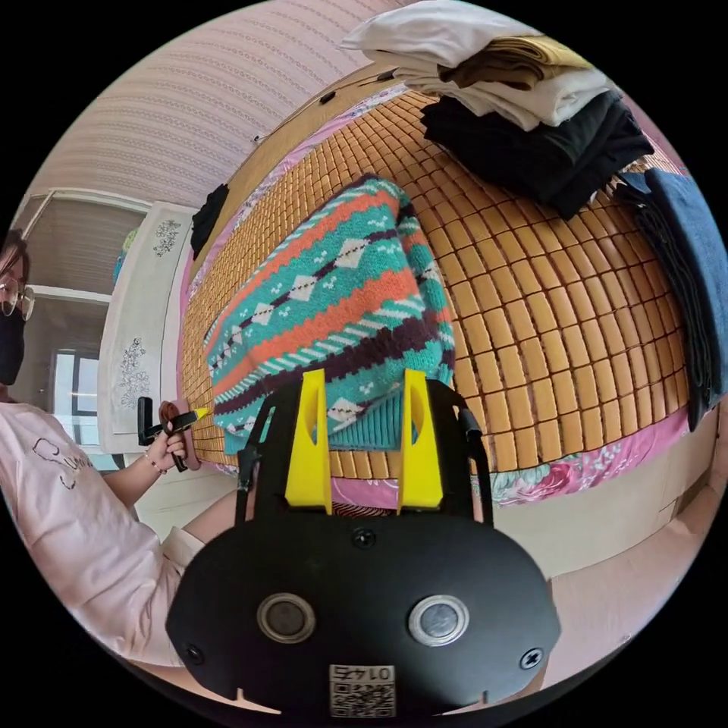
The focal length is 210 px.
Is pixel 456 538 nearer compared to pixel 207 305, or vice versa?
pixel 456 538

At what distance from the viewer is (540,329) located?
0.155m

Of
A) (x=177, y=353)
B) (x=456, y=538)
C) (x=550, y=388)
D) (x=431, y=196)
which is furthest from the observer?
(x=177, y=353)

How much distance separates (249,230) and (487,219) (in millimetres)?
649

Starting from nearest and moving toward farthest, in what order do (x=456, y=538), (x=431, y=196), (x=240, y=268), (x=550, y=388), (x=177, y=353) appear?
(x=456, y=538), (x=550, y=388), (x=431, y=196), (x=240, y=268), (x=177, y=353)

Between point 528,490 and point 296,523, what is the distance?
230mm

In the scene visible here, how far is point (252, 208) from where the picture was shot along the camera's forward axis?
1.758ft

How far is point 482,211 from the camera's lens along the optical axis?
0.593 ft

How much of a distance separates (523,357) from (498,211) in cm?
16.6

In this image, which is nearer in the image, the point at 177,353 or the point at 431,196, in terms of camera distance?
the point at 431,196

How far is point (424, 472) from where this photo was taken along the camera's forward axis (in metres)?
0.066

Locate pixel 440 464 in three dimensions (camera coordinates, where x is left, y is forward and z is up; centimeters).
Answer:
(-2.6, 6.8, -3.3)

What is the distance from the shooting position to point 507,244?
16.9 centimetres

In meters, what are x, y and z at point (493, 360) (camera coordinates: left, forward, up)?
(-0.119, 0.179, 0.010)

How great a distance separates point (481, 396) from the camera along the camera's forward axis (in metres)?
0.184

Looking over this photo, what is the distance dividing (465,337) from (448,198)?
7.13 inches

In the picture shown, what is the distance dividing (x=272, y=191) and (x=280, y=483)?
2.465ft

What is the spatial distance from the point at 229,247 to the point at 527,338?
34.47 inches

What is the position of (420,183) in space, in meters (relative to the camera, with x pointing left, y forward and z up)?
(-0.076, 0.223, 0.258)

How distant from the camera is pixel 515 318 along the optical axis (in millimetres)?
168

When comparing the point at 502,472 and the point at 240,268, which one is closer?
the point at 502,472

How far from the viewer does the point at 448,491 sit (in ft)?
0.197

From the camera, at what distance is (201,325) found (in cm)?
67.0
